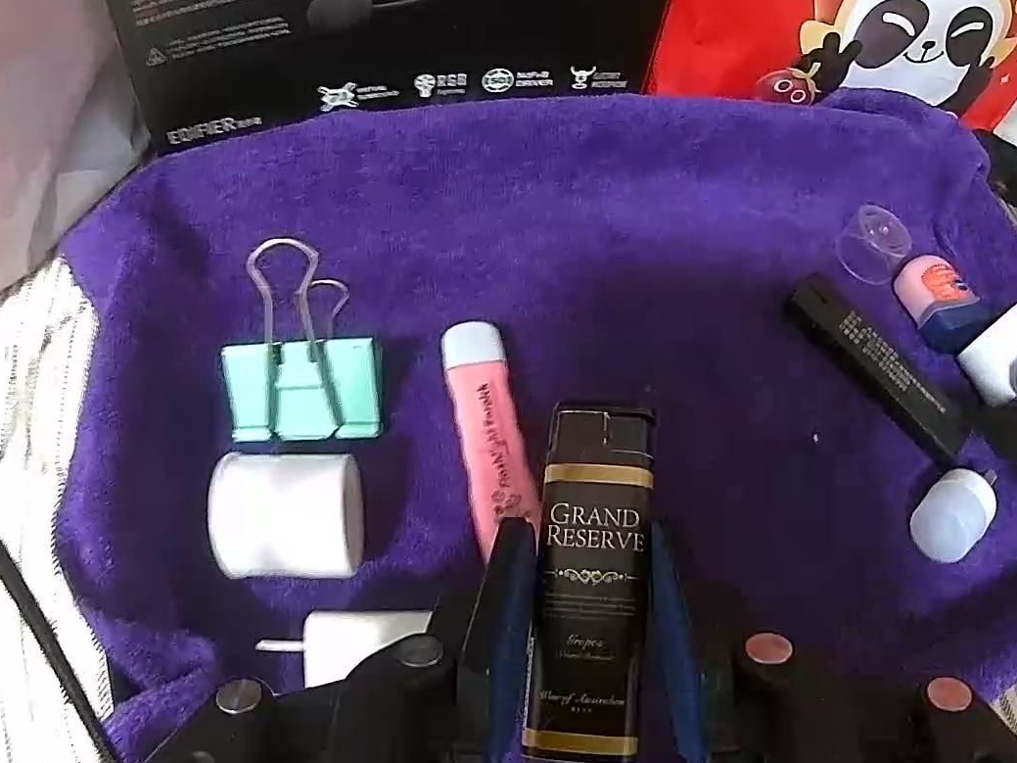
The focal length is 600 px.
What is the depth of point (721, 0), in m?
0.189
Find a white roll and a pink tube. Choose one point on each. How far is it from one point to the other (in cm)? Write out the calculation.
White roll: at (285, 516), depth ≈ 11.4 cm
Pink tube: at (488, 427), depth ≈ 14.9 cm
Gap across the image ≈ 4.3 cm
Depth gap = 14.9 - 11.4 = 3.5 cm
Total distance = √(gap across the image² + depth gap²) = √(4.3² + 3.5²) = 5.5 cm
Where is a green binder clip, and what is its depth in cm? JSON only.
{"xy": [302, 388], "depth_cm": 14.2}
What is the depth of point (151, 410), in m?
0.122
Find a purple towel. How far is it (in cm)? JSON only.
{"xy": [650, 212], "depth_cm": 20.7}
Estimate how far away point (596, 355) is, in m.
0.178
